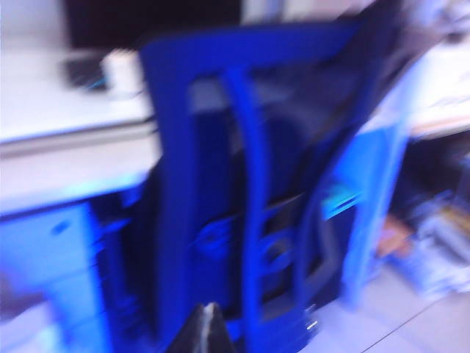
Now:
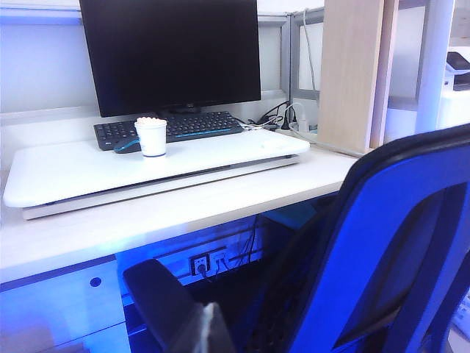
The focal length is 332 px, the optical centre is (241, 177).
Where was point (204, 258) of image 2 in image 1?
hidden
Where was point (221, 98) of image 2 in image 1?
hidden
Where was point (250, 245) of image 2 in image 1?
hidden
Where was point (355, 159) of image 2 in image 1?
hidden
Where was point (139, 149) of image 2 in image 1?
[111, 87]
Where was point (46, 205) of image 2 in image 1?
[9, 142]
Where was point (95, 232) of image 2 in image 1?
[64, 172]
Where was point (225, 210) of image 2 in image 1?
hidden
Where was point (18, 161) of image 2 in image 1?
out of view
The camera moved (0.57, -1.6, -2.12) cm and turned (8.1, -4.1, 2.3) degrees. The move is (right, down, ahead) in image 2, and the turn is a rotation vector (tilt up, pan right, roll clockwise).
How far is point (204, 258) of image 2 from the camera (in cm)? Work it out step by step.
In image 1: hidden, so can't triangulate
Estimated depth ~ 155.3 cm
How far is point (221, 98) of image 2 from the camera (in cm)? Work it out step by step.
In image 1: hidden, so can't triangulate
Estimated depth ~ 120.3 cm
